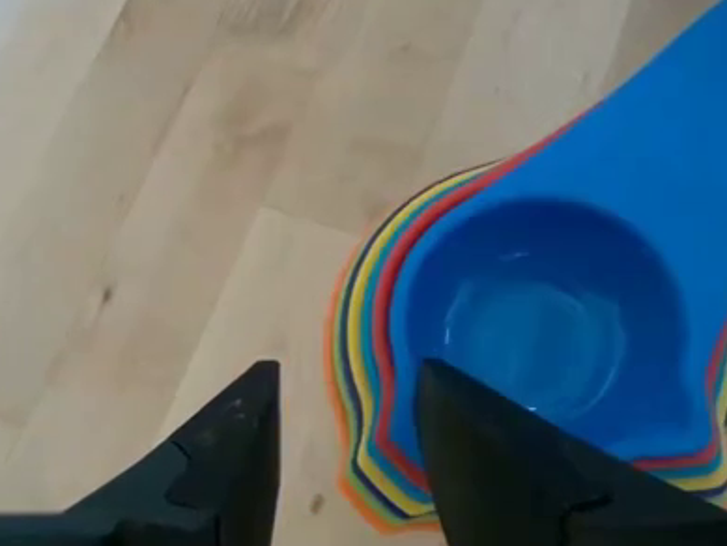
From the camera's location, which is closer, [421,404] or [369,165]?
[421,404]

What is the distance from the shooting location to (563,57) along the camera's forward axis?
0.677 feet

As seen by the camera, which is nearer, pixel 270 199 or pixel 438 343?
pixel 438 343

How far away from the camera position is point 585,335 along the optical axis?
0.447ft

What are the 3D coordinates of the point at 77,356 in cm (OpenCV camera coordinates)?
(-9.6, 2.8, 19.3)

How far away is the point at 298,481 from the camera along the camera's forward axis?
6.86 inches

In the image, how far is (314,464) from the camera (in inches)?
6.90

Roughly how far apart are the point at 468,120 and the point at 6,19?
0.647 ft

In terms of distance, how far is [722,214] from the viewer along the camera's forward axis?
0.137 meters

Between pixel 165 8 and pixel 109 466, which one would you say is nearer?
pixel 109 466

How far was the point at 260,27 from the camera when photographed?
0.225m

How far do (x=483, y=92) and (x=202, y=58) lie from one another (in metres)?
0.103

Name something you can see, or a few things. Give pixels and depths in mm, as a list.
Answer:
- blue cup (570, 330): 137 mm

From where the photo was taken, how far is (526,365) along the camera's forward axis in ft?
0.443

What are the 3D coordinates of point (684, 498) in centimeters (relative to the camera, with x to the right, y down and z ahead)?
(3.2, 2.3, 6.4)

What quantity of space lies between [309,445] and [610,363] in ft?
0.284

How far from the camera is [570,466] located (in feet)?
0.227

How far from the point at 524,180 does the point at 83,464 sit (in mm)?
154
